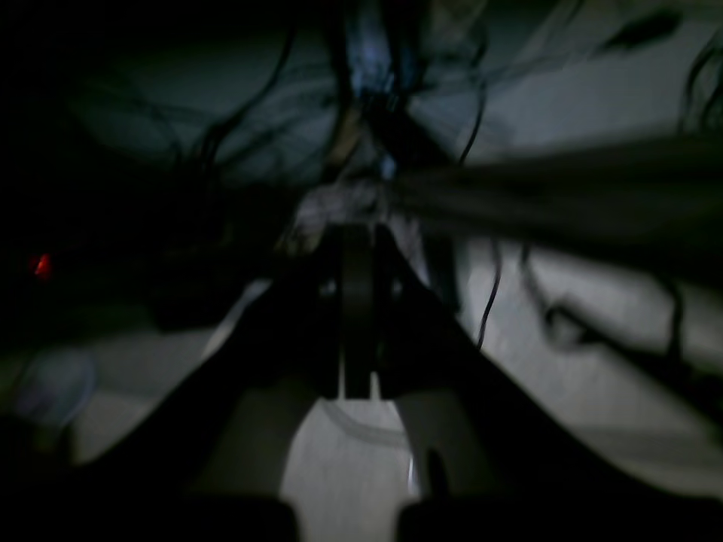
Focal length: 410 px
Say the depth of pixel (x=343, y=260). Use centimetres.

9.8 centimetres

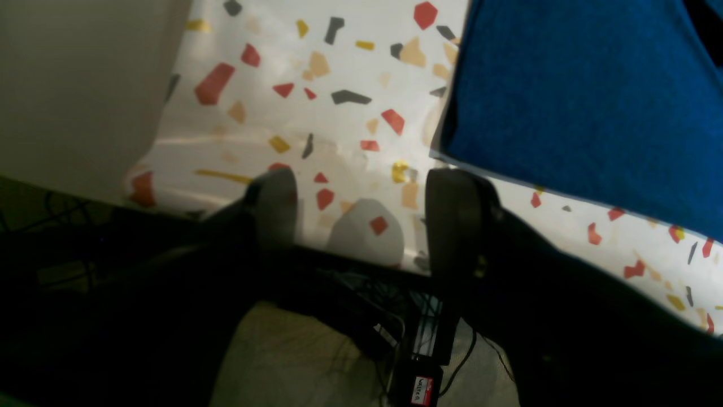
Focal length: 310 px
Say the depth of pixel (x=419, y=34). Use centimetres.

16.2 centimetres

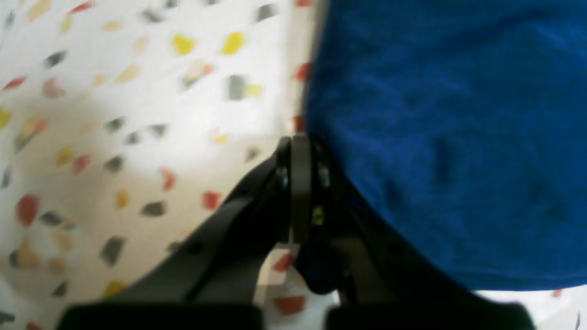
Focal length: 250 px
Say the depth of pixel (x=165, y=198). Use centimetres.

11.2 centimetres

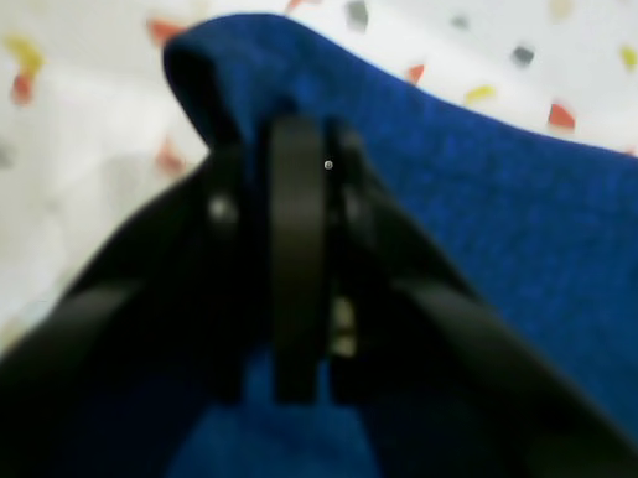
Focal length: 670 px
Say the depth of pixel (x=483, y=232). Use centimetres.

16.9 centimetres

